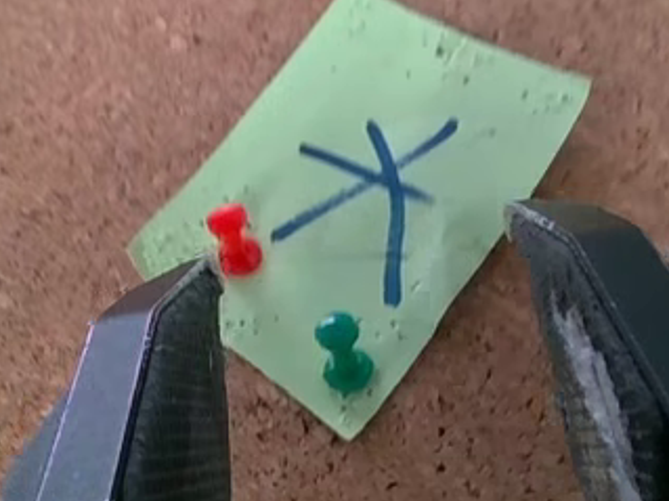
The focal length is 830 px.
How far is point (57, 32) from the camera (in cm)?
18.0
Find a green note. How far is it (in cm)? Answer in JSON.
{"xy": [382, 156], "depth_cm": 15.5}
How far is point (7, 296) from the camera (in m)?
0.152
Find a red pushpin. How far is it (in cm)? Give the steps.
Location: (242, 254)
Edges: (223, 205), (246, 273)
Apparent size = sqrt((246 - 223)^2 + (273 - 205)^2) = 72 px
Physical size: about 1.3 cm
Depth = focal length * physical size / apparent size = 830 * 1.3 / 72 = 15.0 cm
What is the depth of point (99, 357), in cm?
7.8
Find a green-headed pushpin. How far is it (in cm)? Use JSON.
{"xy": [349, 369], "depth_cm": 13.4}
